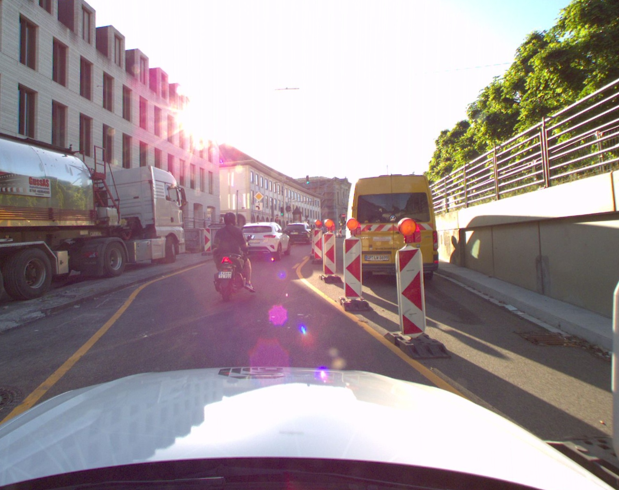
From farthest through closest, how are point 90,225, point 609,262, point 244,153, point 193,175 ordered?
point 244,153 > point 193,175 > point 90,225 > point 609,262

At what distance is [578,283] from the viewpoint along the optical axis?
21.7ft

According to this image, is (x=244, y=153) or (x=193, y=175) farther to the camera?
(x=244, y=153)

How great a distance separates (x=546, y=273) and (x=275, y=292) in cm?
479

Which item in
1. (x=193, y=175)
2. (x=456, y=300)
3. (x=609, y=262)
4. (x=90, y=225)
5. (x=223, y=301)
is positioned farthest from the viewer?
(x=193, y=175)

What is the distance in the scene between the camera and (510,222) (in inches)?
337

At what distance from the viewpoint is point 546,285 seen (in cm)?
749

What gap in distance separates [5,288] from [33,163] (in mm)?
2642

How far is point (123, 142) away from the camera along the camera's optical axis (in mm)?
26970

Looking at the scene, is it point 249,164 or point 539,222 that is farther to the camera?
point 249,164

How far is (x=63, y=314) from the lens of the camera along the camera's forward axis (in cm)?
619

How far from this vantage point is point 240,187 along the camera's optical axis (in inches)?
2310

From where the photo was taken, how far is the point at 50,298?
23.4 feet

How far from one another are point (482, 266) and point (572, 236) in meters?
3.73

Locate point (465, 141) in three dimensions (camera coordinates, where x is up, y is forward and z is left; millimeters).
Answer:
(7641, 31174, -11142)

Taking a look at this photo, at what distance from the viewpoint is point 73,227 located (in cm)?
945

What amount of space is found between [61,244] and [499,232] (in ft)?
32.7

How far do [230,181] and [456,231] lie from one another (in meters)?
50.7

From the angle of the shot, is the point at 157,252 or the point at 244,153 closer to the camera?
the point at 157,252

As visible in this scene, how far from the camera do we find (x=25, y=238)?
757 centimetres

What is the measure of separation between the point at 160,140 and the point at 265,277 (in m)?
26.8

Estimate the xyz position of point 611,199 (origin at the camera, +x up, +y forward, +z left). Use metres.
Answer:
(0.59, 5.63, -3.68)

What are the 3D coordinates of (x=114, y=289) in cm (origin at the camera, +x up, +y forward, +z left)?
(-97, 821, 434)
